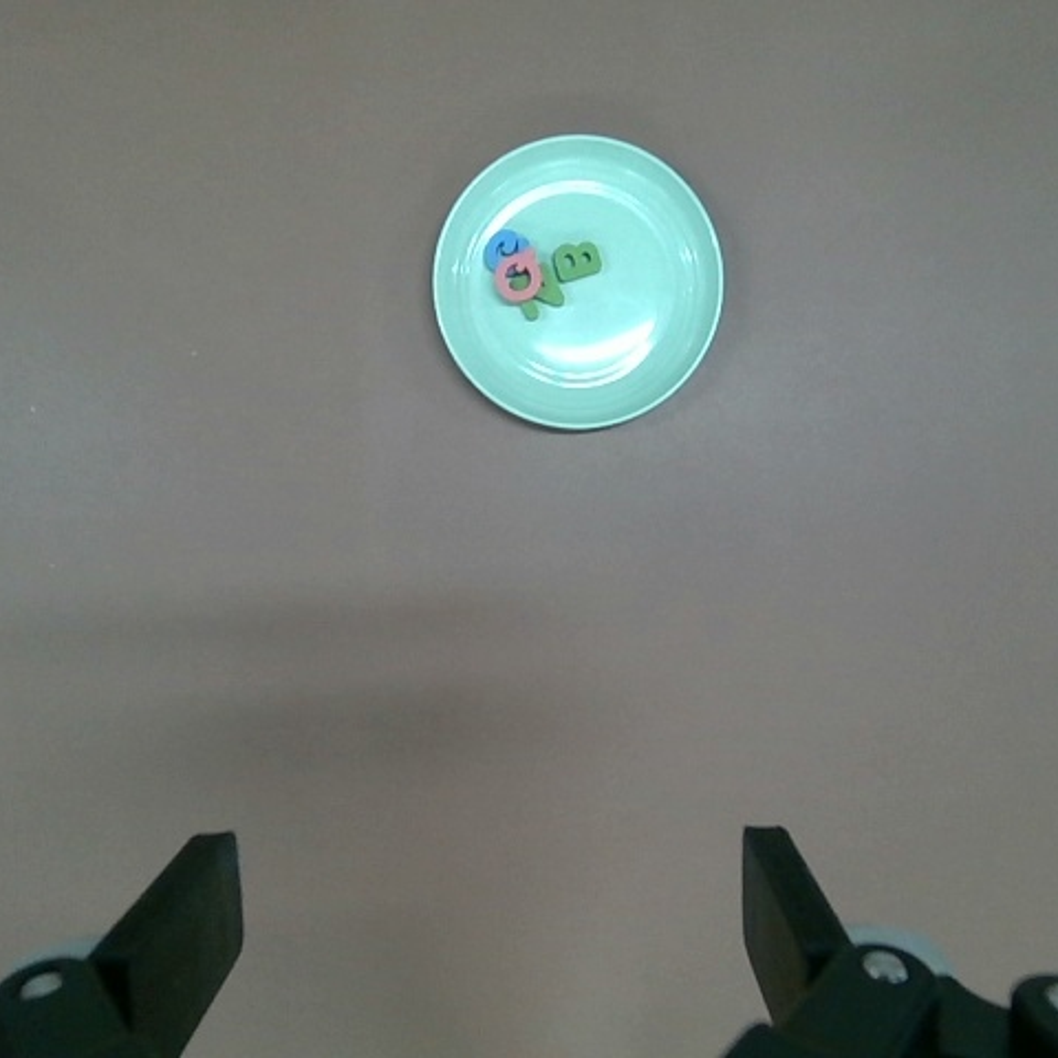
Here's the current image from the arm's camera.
With the gripper opened to 10 centimetres, will the mint plate at (609, 355) fit between the fingers?
A. No B. Yes
A
